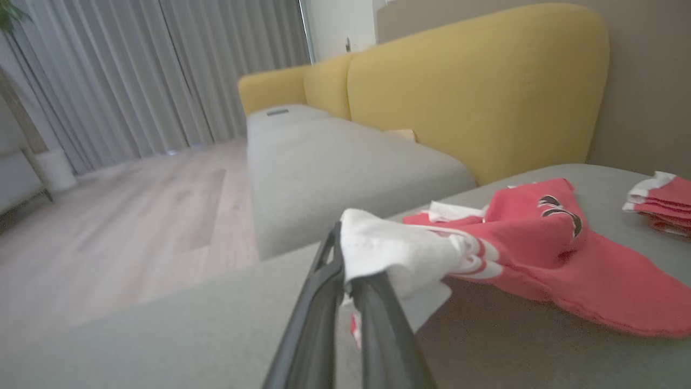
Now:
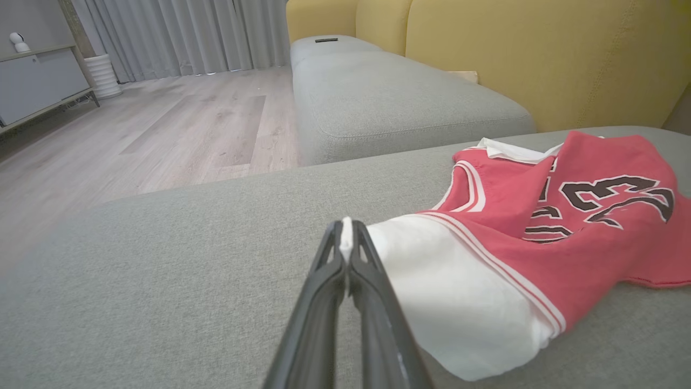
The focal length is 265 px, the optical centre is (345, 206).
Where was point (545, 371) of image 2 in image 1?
out of view
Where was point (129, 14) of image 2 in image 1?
[84, 107]
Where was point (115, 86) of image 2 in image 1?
[71, 178]
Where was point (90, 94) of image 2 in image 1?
[44, 191]
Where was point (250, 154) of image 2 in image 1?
[210, 235]
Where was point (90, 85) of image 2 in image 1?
[43, 181]
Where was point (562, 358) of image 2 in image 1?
out of view
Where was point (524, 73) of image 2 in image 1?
[452, 128]
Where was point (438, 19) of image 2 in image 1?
[372, 86]
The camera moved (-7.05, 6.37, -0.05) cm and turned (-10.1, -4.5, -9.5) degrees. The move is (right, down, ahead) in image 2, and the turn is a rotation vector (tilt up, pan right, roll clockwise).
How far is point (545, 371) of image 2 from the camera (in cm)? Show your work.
Match in image 1: out of view, so can't triangulate
Depth by eye ≈ 14.9 cm
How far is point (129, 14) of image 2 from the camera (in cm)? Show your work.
Match in image 1: (84, 107)
Lens distortion: too large to triangulate
Depth by eye ≈ 267.6 cm
